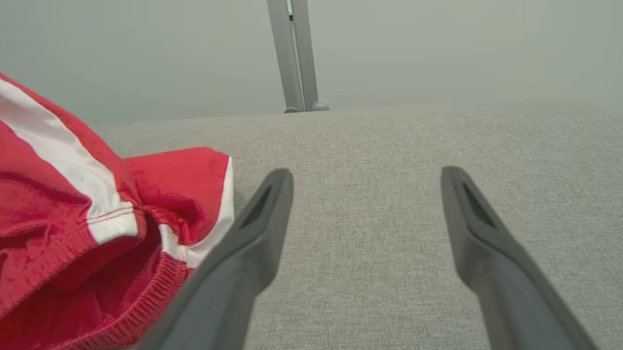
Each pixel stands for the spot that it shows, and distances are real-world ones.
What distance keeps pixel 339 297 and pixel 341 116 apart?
266mm

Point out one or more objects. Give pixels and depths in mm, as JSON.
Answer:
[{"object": "elastic waistband", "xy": [57, 233], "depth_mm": 217}]

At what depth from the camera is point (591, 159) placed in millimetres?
321

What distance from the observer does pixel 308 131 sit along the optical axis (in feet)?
1.385

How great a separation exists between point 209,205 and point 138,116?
0.691 metres

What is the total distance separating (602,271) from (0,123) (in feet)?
1.305

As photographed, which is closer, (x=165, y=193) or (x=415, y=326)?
(x=415, y=326)

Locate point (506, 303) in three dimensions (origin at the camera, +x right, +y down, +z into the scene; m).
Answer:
(0.036, 0.024, 0.066)

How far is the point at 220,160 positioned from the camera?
1.005 ft

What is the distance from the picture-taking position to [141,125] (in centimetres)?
50.0

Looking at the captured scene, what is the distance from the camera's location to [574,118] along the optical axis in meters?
0.397

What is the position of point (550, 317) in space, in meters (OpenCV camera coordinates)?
(0.041, 0.024, 0.060)

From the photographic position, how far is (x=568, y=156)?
32.6 cm

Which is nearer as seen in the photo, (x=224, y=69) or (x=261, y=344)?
(x=261, y=344)

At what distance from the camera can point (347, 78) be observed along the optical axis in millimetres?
781

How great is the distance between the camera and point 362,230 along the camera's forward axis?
27.7cm

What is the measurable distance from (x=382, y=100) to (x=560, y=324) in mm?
773

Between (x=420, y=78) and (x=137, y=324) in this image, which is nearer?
(x=137, y=324)
